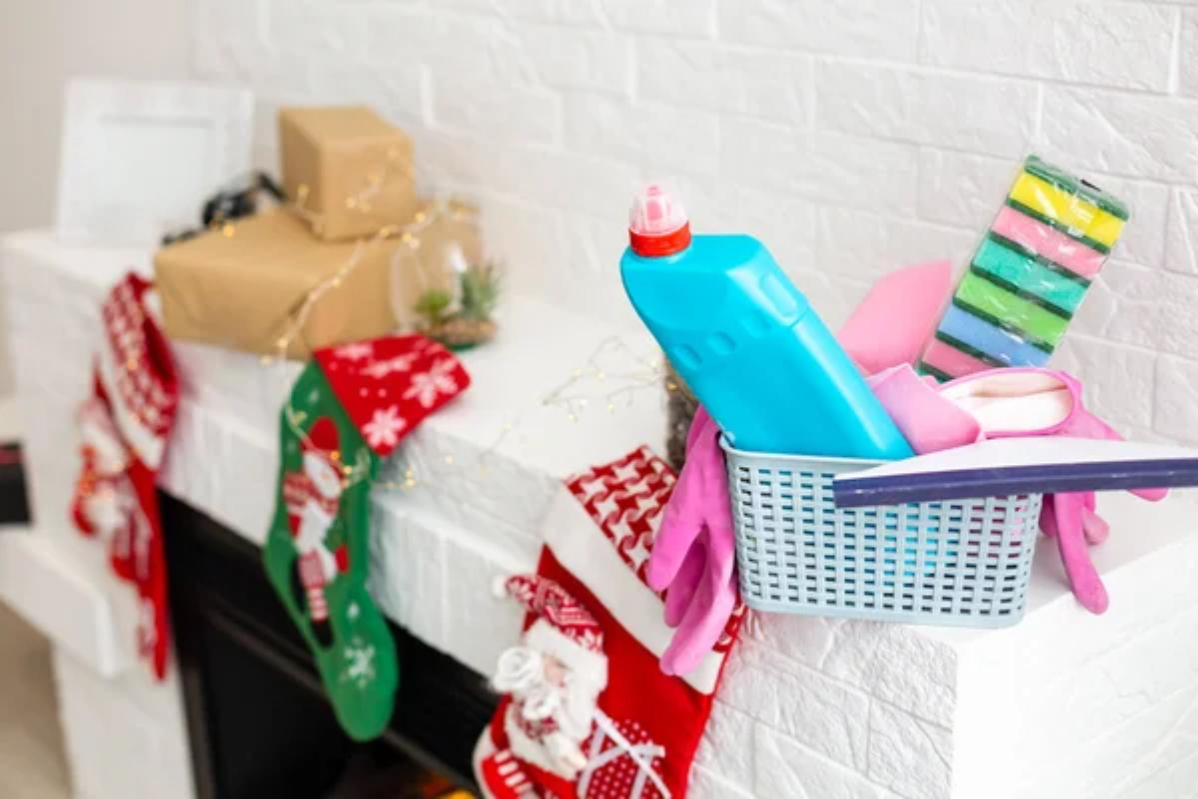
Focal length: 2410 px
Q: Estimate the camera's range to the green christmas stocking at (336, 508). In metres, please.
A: Approximately 2.24m
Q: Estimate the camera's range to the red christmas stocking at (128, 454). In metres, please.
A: Approximately 2.60m
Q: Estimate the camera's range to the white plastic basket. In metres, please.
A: Approximately 1.74m
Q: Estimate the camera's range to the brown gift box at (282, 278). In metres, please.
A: Approximately 2.30m
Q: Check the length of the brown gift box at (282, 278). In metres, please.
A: Approximately 0.31m
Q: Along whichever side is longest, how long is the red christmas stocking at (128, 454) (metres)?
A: Approximately 0.43m
